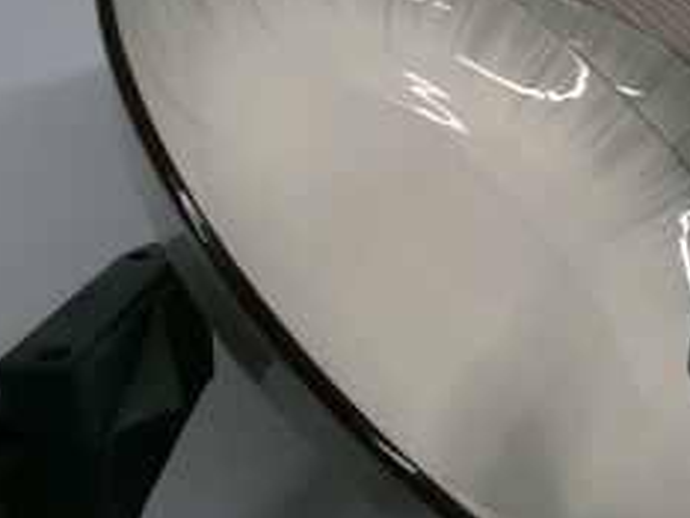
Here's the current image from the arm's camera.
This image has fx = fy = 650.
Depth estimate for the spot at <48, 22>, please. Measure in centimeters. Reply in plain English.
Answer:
Somewhere near 19.6 centimetres.
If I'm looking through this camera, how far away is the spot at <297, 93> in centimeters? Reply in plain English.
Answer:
Estimated at 16.3 centimetres.
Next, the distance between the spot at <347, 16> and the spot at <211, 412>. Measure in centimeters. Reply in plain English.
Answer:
Just about 11.1 centimetres.
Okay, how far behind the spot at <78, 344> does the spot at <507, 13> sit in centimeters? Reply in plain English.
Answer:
It's 13.6 centimetres deeper.
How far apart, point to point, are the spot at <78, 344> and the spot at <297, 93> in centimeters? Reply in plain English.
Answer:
Somewhere around 10.9 centimetres.
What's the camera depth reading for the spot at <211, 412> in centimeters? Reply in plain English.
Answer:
Estimated at 14.8 centimetres.
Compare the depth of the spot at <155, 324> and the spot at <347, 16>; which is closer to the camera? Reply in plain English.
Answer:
Closer: the spot at <155, 324>
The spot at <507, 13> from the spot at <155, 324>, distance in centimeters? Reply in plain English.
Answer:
Best guess: 16.8 centimetres.
